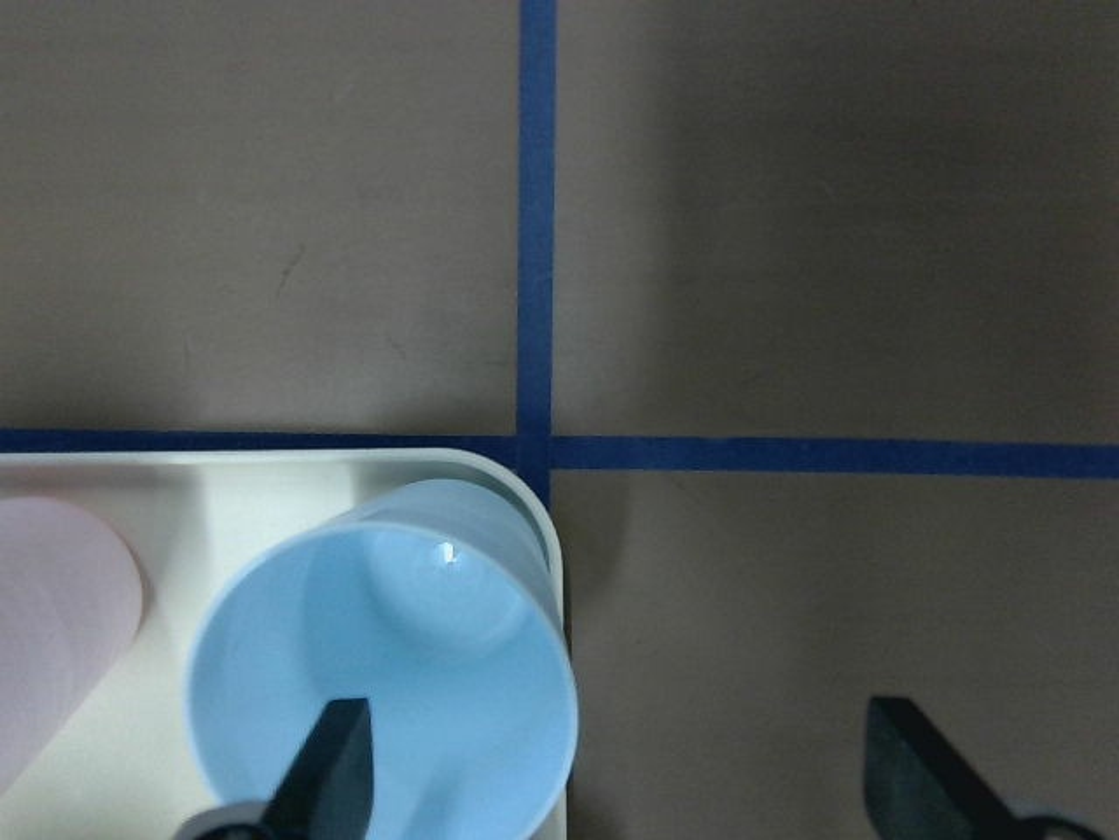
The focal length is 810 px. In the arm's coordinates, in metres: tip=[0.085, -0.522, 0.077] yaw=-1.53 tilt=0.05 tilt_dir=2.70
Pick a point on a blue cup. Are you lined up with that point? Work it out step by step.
Blue cup: pixel (413, 604)
Going straight down, the gripper lands at: (612, 578)
Error right in the picture ≈ -0.057 m
Error up in the picture ≈ -0.006 m
Picture right, in the arm's axes = (cos(yaw), sin(yaw)) = (cos(-1.53), sin(-1.53)) = (0.041, -0.999)
Picture up, in the arm's axes = (-sin(yaw), cos(yaw)) = (0.999, 0.041)
Move = error right · picture right + error up · picture up = -0.057 · (0.041, -0.999) + (-0.006) · (0.999, 0.041) = (-0.008, 0.057) m
Target = tip + move = (0.085, -0.522) + (-0.008, 0.057) = (0.077, -0.465) m
Length of the move = √((-0.008)² + 0.057²) = 0.058 m
Lined up (within 0.02 m)? 0.058 ≥ 0.02, so no
